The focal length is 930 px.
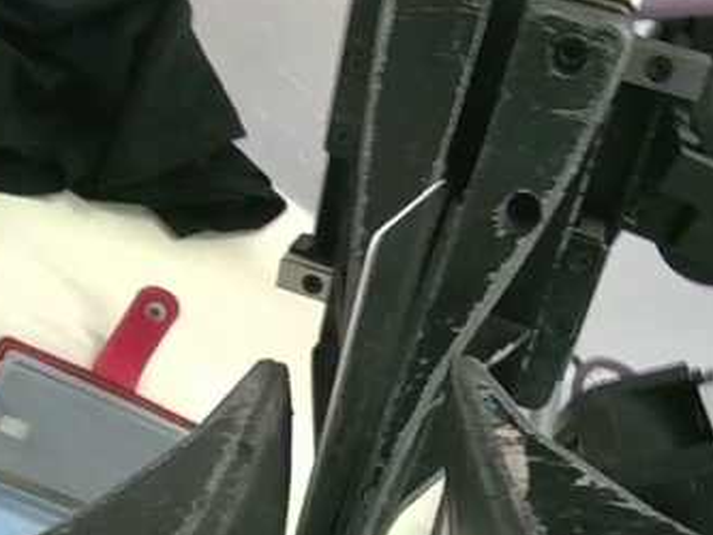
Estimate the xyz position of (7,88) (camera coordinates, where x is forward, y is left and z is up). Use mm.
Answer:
(442, 165, 85)

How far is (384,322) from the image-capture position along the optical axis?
0.590ft

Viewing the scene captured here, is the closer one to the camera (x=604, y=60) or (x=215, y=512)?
(x=215, y=512)

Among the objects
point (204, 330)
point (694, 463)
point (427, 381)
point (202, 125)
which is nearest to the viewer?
point (427, 381)

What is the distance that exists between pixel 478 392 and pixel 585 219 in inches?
4.22

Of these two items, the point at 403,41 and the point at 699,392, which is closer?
the point at 403,41

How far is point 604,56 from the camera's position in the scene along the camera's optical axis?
17.9 cm

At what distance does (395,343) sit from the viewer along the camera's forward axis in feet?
0.588

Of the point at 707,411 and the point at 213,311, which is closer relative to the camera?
the point at 707,411

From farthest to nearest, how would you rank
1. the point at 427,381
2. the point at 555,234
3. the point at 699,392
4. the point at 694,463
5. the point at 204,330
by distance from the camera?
1. the point at 204,330
2. the point at 699,392
3. the point at 694,463
4. the point at 555,234
5. the point at 427,381

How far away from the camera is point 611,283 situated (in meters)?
0.698

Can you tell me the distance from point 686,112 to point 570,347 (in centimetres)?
8.6

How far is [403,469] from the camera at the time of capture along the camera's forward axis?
0.591ft

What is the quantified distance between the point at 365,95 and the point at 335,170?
0.111 feet

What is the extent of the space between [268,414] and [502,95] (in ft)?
0.312

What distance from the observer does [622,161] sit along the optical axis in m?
0.214

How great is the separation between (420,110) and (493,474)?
10.6 cm

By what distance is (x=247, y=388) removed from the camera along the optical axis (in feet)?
0.421

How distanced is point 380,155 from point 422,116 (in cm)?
1.2

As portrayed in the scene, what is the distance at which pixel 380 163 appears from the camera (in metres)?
0.188

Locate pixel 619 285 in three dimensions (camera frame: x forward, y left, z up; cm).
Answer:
(69.8, -20.0, -1.4)

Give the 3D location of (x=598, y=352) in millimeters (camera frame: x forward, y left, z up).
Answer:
(725, -191, -67)

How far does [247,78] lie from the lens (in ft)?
2.271
